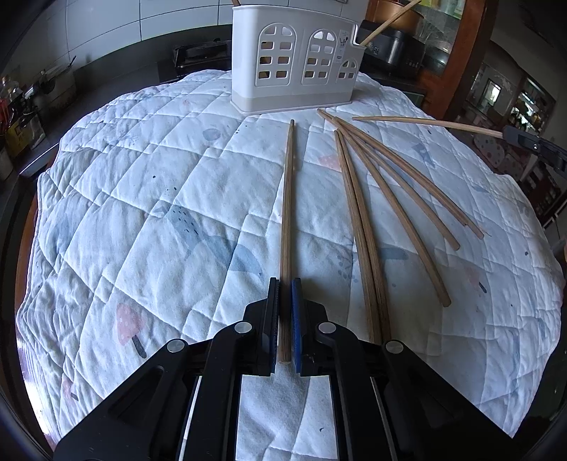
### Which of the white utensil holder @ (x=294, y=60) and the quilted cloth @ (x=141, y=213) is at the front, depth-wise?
quilted cloth

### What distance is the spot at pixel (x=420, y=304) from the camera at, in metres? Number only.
0.127

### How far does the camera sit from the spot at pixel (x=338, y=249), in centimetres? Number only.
14.7

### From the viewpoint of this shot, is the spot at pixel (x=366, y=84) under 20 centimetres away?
no

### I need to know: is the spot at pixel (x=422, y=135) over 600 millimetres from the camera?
no

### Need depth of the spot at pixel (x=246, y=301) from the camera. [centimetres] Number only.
12.1

